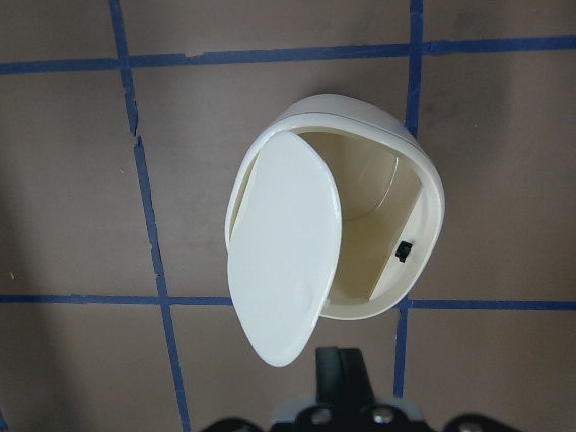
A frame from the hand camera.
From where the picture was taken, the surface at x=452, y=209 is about 0.410m away.
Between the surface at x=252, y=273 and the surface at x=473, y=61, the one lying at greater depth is the surface at x=473, y=61.
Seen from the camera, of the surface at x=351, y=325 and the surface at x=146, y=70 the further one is the surface at x=351, y=325.
